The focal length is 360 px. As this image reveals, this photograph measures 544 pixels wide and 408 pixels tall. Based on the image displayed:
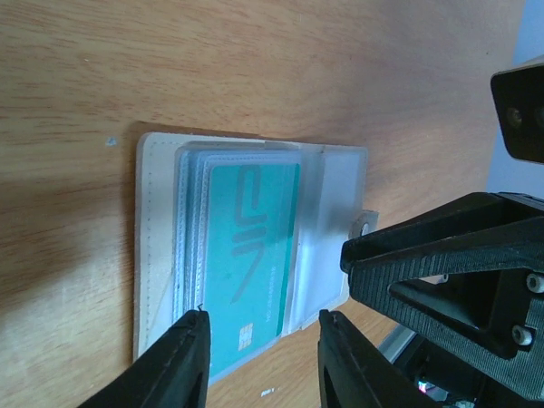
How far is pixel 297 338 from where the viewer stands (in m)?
0.214

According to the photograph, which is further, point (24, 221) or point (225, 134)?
point (225, 134)

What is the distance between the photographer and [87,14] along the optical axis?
0.091 meters

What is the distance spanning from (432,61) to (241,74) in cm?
22.0

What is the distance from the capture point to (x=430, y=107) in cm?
30.9

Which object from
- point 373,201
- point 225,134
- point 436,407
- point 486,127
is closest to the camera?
point 436,407

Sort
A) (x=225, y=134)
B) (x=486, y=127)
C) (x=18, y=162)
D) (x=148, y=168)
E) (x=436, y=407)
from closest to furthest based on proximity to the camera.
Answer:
(x=436, y=407)
(x=18, y=162)
(x=148, y=168)
(x=225, y=134)
(x=486, y=127)

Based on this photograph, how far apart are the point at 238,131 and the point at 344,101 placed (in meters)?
0.083

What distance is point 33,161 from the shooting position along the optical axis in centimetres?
8.8

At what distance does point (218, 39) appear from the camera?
0.124m

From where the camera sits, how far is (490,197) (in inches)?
6.68

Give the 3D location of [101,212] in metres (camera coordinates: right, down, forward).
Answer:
(-0.051, 0.003, 0.104)

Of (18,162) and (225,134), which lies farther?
(225,134)

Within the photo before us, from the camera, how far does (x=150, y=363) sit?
0.065 m

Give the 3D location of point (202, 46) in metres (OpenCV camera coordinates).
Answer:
(-0.024, -0.054, 0.120)

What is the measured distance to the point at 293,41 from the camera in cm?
15.5

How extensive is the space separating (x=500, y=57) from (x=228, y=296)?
0.532 meters

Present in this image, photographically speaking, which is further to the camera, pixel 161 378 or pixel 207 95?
pixel 207 95

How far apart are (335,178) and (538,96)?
0.307ft

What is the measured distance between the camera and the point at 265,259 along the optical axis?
153 mm

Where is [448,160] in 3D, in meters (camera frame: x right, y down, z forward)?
(0.191, -0.047, 0.389)

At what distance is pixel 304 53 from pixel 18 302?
144 millimetres

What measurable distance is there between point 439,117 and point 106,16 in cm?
31.5
